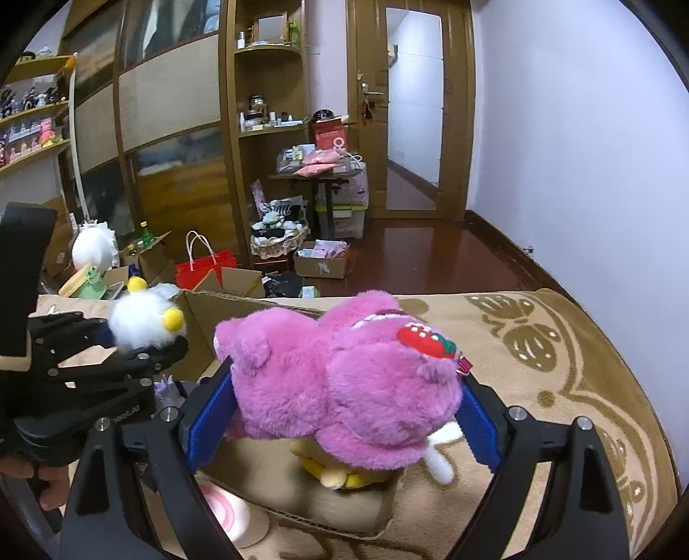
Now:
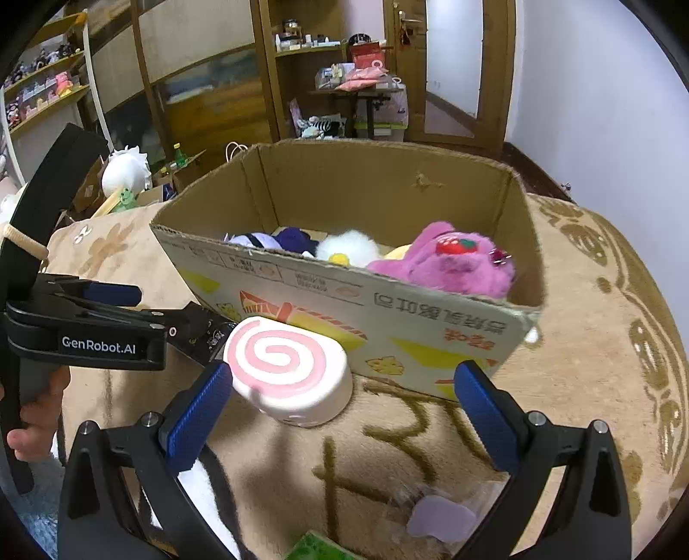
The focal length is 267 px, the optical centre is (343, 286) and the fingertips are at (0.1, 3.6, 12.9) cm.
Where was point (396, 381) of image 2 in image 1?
[305, 523]
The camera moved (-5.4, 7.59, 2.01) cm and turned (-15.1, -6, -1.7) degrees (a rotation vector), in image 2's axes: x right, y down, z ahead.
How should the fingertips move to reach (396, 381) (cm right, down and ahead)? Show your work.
In image 1: (305, 523)
Lens distortion: too large to triangulate
Depth: about 16.9 cm
Right of the camera: about 3.6 cm
Down from the camera: about 6.4 cm
From the fingertips = (right, down, depth) - fingertips = (3.6, 6.4, 16.9) - (0.1, 3.6, 12.9) = (3.5, 2.8, 4.0) cm
Between the fingers? no
